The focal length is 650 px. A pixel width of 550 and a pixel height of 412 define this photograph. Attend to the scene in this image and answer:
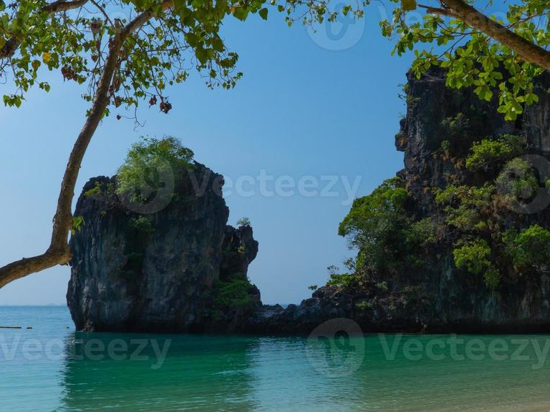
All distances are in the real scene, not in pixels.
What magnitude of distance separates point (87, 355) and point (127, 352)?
3011mm

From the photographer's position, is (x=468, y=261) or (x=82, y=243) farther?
(x=82, y=243)

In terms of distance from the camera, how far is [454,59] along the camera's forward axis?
222 inches

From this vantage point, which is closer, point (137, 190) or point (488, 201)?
point (488, 201)

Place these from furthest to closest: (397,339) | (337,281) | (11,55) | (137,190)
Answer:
(137,190)
(337,281)
(397,339)
(11,55)

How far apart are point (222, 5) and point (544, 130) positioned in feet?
134

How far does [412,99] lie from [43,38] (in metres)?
42.5

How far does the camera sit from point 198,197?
171ft

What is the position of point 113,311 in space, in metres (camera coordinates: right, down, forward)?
(-12.21, 8.12, 51.89)

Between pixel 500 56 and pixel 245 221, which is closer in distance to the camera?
pixel 500 56

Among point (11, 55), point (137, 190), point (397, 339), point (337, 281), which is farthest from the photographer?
point (137, 190)

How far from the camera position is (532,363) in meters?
20.3

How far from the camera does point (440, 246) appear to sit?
136 feet

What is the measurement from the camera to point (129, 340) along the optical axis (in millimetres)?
45146

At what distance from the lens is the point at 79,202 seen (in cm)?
5413

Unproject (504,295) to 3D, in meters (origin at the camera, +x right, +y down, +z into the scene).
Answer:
(14.38, 5.62, 39.17)

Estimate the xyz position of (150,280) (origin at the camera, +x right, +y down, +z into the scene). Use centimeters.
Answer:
(-947, 578, 5173)

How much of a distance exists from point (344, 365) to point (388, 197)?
22.7 meters

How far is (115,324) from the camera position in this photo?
51897mm

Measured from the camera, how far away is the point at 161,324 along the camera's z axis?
5109cm

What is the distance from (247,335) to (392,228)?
13.2m

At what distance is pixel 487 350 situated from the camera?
2734 cm

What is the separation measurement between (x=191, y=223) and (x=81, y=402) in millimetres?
34653
